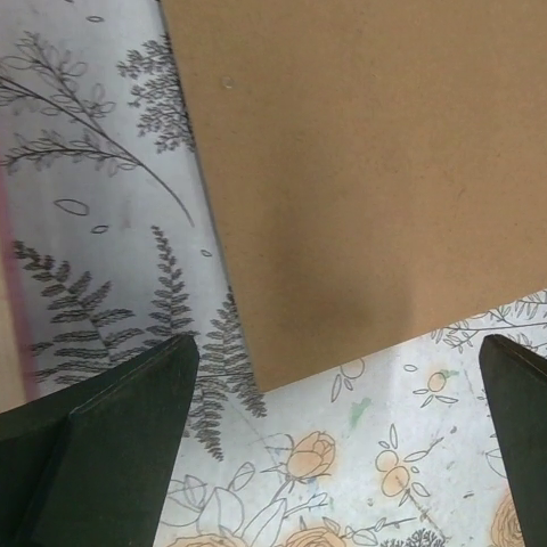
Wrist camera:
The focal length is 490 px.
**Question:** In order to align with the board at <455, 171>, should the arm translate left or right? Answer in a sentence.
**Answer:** To grasp the board at <455, 171>, the jaws have to slide right.

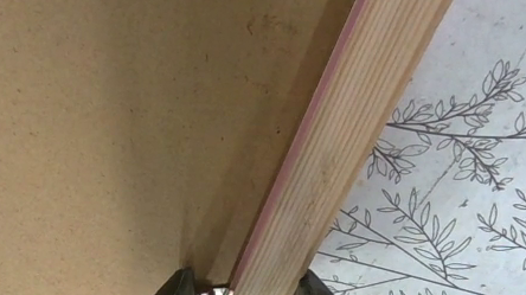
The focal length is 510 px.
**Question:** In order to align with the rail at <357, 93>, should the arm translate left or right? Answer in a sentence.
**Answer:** To grasp the rail at <357, 93>, the jaws have to slide right.

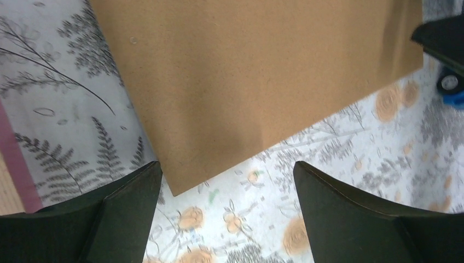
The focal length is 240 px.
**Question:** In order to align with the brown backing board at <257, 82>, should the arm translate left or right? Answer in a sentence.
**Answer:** To grasp the brown backing board at <257, 82>, the jaws have to slide right.

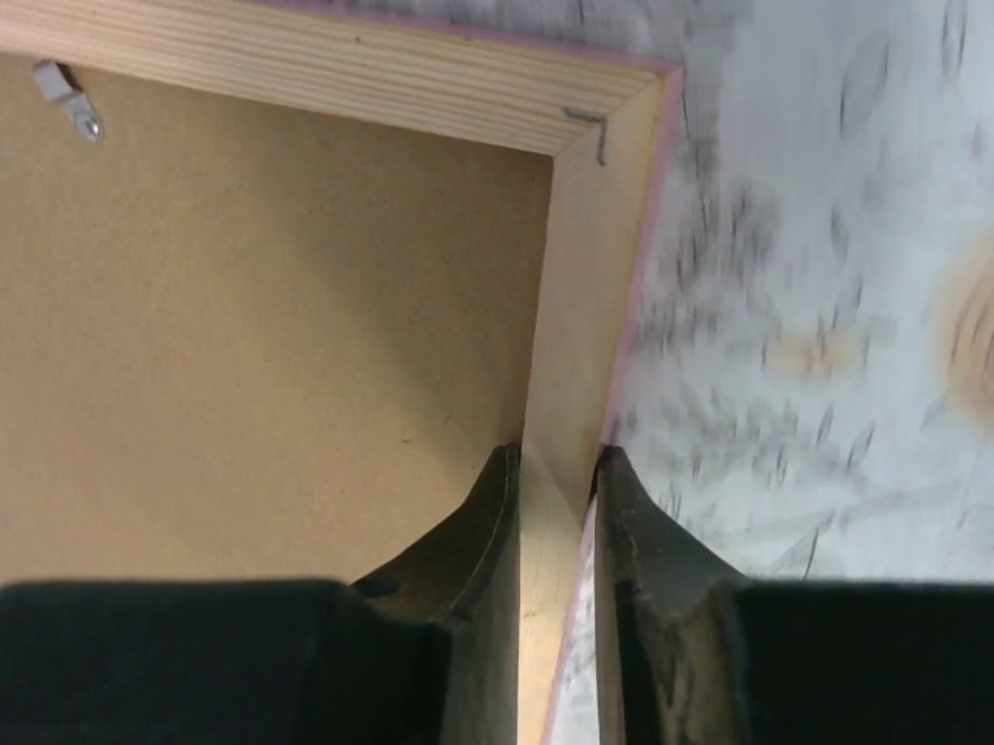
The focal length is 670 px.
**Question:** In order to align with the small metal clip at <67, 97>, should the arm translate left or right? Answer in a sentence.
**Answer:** To grasp the small metal clip at <67, 97>, the jaws have to slide left.

